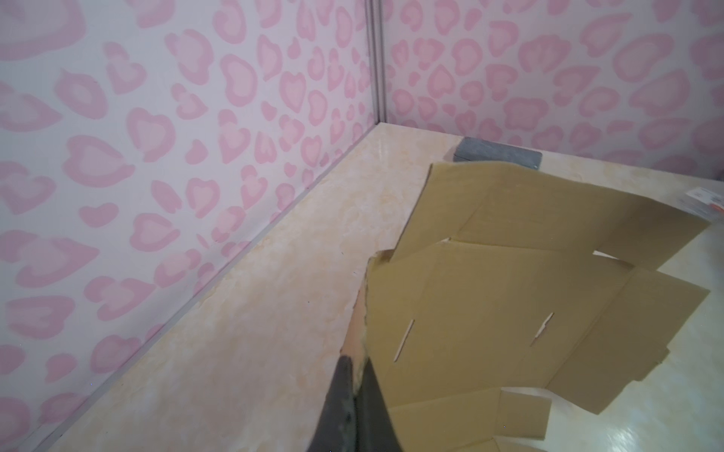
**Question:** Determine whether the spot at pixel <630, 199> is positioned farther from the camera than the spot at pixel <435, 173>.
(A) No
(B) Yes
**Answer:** (B)

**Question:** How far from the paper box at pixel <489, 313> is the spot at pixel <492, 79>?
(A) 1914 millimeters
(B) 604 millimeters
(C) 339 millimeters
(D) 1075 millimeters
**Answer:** (B)

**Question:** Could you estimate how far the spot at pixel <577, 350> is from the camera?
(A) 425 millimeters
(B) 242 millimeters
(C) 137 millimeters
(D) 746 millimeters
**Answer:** (B)

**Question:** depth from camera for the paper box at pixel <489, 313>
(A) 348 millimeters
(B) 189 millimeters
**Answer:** (B)

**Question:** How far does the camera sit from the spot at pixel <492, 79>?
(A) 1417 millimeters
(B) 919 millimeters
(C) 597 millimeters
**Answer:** (C)

